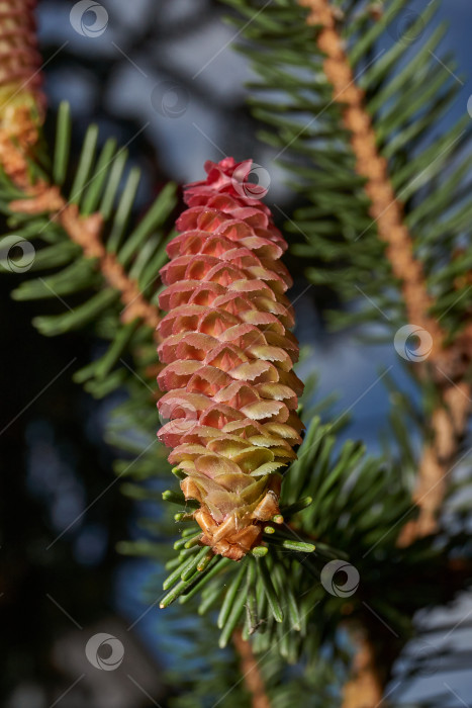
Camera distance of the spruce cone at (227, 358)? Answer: around 0.13 m
